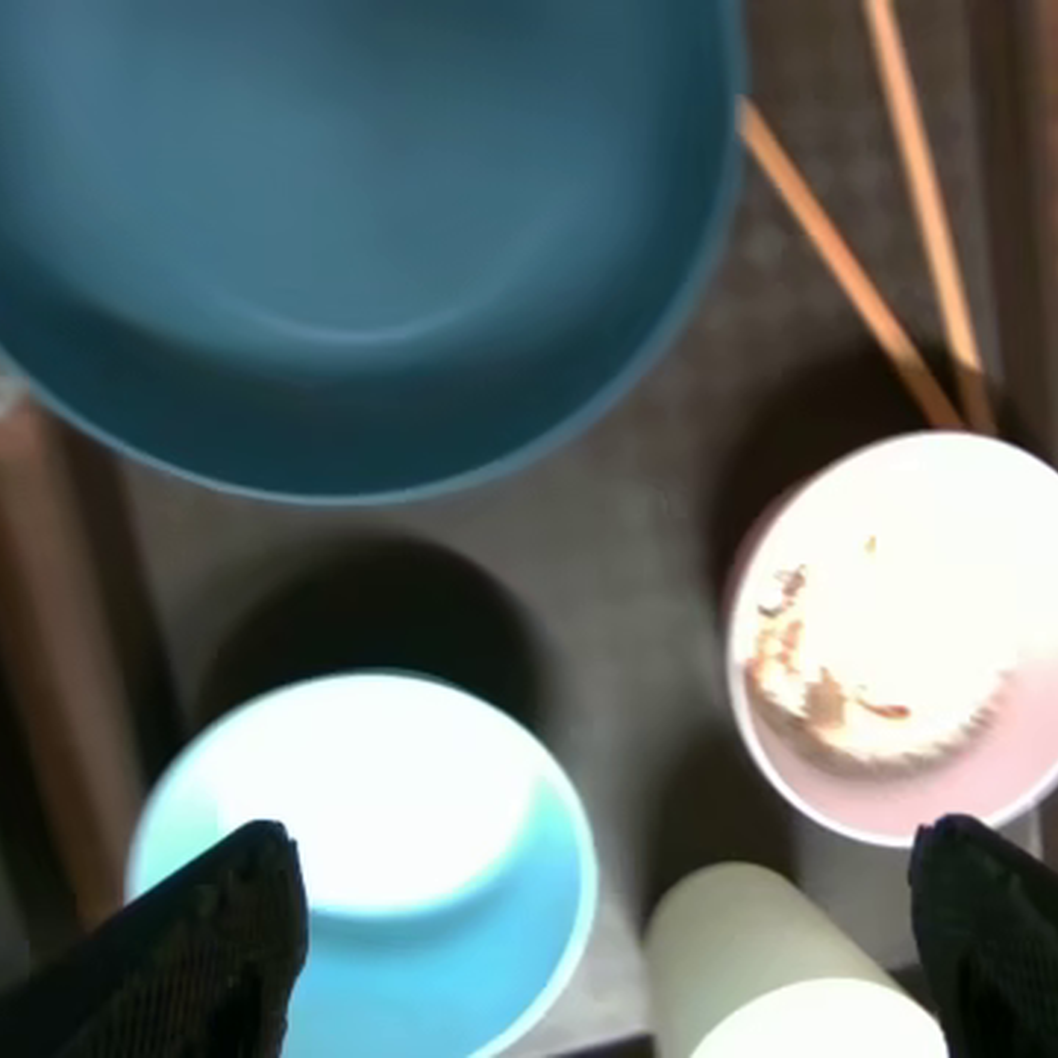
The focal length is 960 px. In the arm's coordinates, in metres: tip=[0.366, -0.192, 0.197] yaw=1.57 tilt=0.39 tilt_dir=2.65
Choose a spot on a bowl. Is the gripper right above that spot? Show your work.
Bowl: pixel (994, 530)
Spot straight below the gripper: (475, 565)
Gap right in the picture: about 0.152 m
Gap up in the picture: about 0.012 m
Picture right, in the arm's axes = (cos(yaw), sin(yaw)) = (cos(1.57), sin(1.57)) = (0.001, 1.000)
Picture up, in the arm's axes = (-sin(yaw), cos(yaw)) = (-1.000, 0.001)
Move = gap right * picture right + gap up * picture up = 0.152 * (0.001, 1.000) + 0.012 * (-1.000, 0.001) = (-0.012, 0.152) m
Goal = tip + move = (0.366, -0.192) + (-0.012, 0.152) = (0.354, -0.040) m
Length of the move = sqrt((-0.012)^2 + 0.152^2) = 0.152 m
Lined up (within 0.02 m)? 0.152 >= 0.02, so no
